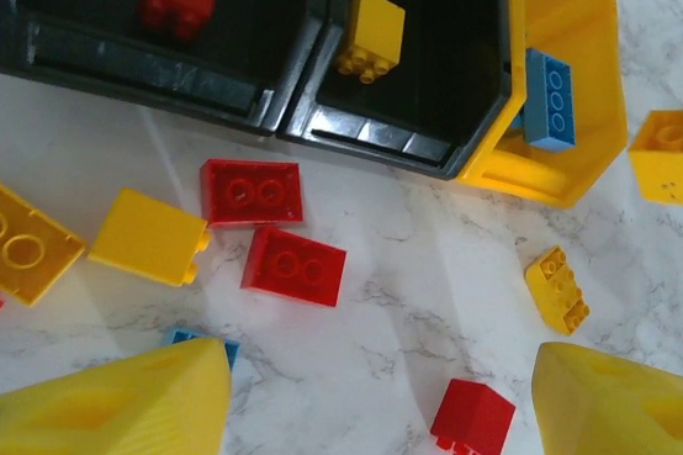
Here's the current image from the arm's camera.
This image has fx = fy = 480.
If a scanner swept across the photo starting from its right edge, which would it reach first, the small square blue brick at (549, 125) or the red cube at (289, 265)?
the small square blue brick
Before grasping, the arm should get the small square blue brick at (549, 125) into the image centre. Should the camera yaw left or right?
right
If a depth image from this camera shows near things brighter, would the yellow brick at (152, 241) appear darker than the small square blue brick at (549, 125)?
no
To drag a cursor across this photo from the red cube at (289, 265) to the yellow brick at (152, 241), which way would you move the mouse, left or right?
left
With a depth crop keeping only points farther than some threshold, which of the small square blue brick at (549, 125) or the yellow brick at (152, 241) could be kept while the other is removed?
the small square blue brick
